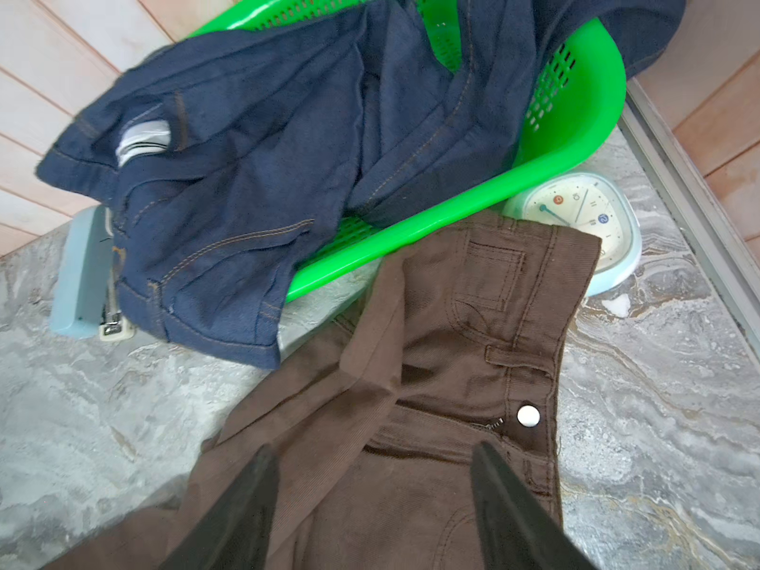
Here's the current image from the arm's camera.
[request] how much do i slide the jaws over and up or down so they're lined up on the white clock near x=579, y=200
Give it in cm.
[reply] 17.9 centimetres to the right and 2.2 centimetres up
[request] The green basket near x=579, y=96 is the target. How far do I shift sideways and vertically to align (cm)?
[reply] 15.4 centimetres to the right and 9.5 centimetres up
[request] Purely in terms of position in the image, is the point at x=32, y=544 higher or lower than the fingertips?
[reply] Lower
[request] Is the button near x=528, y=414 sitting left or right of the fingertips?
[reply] Right
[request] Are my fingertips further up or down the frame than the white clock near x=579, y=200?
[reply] Down
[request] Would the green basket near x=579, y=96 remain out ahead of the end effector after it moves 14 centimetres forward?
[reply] Yes
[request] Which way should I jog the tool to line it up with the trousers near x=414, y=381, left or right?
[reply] Right
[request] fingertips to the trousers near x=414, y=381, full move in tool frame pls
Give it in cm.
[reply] 4.0 centimetres to the right, 11.3 centimetres down and 15.0 centimetres forward
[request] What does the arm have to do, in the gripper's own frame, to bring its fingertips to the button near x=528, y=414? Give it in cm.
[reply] 13.0 centimetres to the right, 12.2 centimetres down and 12.2 centimetres forward
